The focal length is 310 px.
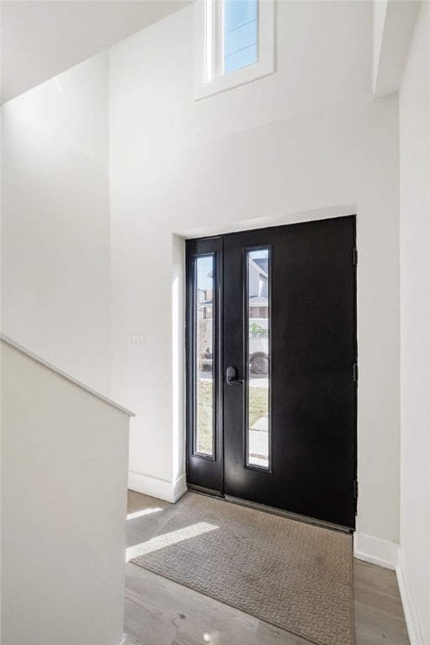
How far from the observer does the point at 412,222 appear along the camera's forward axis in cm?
143

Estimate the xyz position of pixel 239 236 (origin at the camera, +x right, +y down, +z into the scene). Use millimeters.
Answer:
(187, -649, 2307)

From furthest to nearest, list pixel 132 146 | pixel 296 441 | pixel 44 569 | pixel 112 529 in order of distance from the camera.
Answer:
pixel 132 146 > pixel 296 441 > pixel 112 529 > pixel 44 569

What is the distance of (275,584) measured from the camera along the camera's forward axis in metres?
1.60

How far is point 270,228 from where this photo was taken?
220 cm

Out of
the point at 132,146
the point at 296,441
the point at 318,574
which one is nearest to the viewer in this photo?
the point at 318,574

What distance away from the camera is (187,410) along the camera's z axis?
2539 mm

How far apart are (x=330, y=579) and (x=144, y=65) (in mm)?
3747

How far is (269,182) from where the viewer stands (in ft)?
6.71

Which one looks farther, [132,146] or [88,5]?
[132,146]

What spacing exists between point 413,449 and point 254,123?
2.17m

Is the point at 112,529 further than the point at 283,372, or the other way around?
the point at 283,372

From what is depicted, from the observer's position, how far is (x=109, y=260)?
8.68 ft

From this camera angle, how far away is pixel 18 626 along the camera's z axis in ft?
2.67

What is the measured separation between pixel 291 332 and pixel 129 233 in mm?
1550

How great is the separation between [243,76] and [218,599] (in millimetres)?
3155

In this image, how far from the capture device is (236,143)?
2.15 meters

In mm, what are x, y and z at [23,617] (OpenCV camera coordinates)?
(-518, 801, 830)

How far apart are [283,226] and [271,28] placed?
129 cm

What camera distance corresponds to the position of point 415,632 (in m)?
1.27

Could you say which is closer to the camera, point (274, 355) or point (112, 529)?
point (112, 529)

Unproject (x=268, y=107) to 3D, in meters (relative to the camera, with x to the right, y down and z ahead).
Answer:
(0.36, -1.45, 2.06)

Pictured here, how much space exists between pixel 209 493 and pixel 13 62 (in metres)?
2.95
